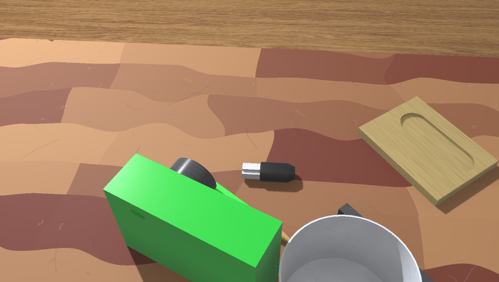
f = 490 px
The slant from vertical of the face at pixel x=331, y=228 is 1 degree.
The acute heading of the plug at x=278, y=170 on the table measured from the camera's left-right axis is 4 degrees.
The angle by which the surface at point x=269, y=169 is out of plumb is 89 degrees.
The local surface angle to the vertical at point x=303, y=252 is 1 degree.
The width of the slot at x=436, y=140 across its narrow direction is 1.0 inches.
